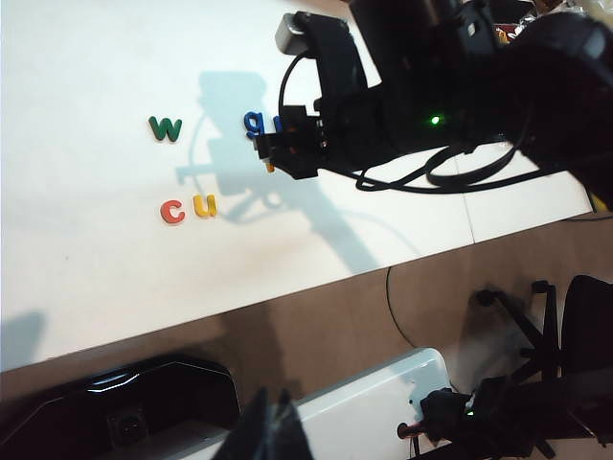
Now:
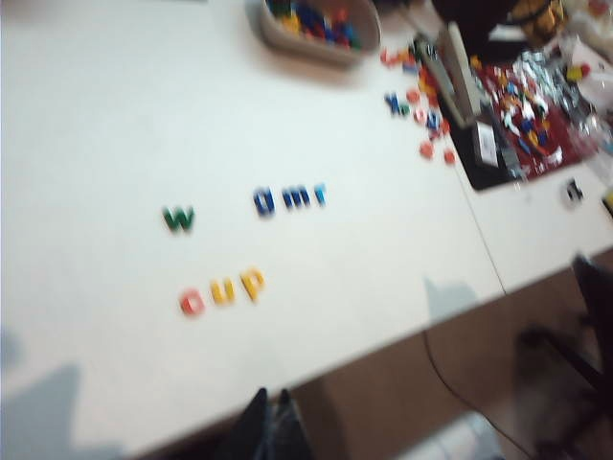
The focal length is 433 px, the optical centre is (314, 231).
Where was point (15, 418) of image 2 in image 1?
out of view
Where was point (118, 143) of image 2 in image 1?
[107, 37]
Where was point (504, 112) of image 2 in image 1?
hidden
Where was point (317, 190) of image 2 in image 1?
hidden
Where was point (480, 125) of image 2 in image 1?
hidden
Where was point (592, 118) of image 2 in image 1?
hidden
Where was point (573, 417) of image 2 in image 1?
[510, 371]
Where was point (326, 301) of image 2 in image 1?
[304, 230]
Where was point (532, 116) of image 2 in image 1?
hidden
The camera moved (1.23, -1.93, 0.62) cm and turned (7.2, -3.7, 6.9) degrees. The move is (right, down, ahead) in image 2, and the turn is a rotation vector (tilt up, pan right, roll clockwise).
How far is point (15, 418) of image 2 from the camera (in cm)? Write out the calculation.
Same point in image 1: out of view, so can't triangulate
Estimated depth ≈ 35.8 cm
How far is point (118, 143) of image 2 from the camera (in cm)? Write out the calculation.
Same point in image 1: (107, 37)
Lens distortion: small
With the camera's turn undone = (107, 37) rotated by (-7.2, 3.7, -6.9) degrees = (131, 126)
Parallax in y = 126 − 143 = -17 px
Pixels from centre = 126 − 231 = -105 px
Depth = (focal length × move down − pixels from centre × move ahead) / parallax = (433 × (-1.93) − (-105) × 0.62) / (-17) = (-835.69 − (-65.1)) / (-17) = -770.59 / (-17) = 45.3 cm
